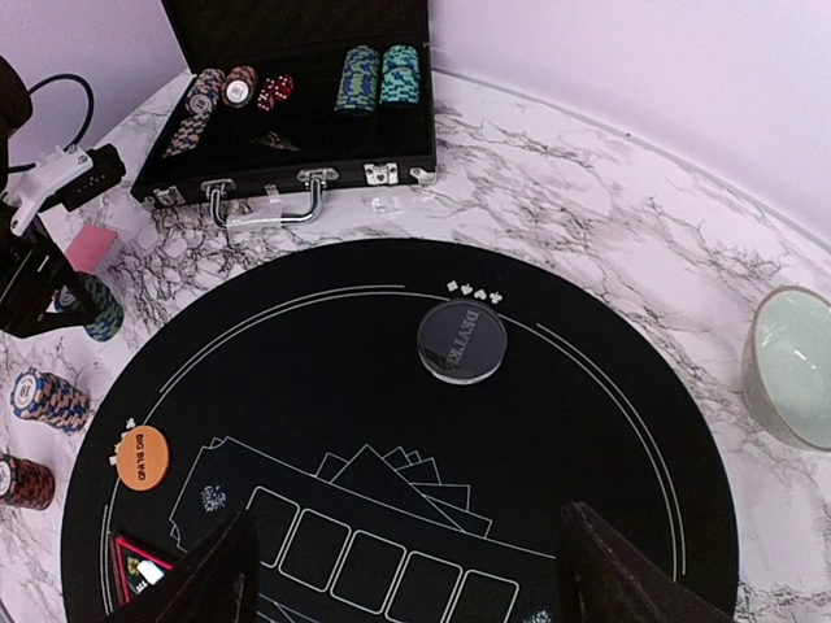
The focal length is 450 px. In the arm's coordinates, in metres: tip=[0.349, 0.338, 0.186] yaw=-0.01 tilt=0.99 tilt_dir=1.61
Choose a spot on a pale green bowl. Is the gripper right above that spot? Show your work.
Pale green bowl: at (786, 362)
Spot straight below the gripper: (428, 543)
Error right in the image ≈ 0.269 m
Error up in the image ≈ 0.086 m
Image right, in the arm's axes = (cos(yaw), sin(yaw)) = (cos(-0.01), sin(-0.01)) = (1.000, -0.010)
Image up, in the arm's axes = (-sin(yaw), cos(yaw)) = (0.010, 1.000)
Move = error right × image right + error up × image up = 0.269 × (1.000, -0.010) + 0.086 × (0.010, 1.000) = (0.270, 0.083) m
Target = tip + move = (0.349, 0.338) + (0.270, 0.083) = (0.619, 0.421) m
Length of the move = √(0.270² + 0.083²) = 0.282 m
Lined up (within 0.02 m)? 0.282 ≥ 0.02, so no
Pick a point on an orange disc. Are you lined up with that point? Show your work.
Orange disc: at (143, 460)
Spot straight below the gripper: (428, 543)
Error right in the image ≈ -0.202 m
Error up in the image ≈ 0.043 m
Image right, in the arm's axes = (cos(yaw), sin(yaw)) = (cos(-0.01), sin(-0.01)) = (1.000, -0.010)
Image up, in the arm's axes = (-sin(yaw), cos(yaw)) = (0.010, 1.000)
Move = error right × image right + error up × image up = -0.202 × (1.000, -0.010) + 0.043 × (0.010, 1.000) = (-0.202, 0.045) m
Target = tip + move = (0.349, 0.338) + (-0.202, 0.045) = (0.147, 0.383) m
Length of the move = √((-0.202)² + 0.045²) = 0.207 m
Lined up (within 0.02 m)? 0.207 ≥ 0.02, so no
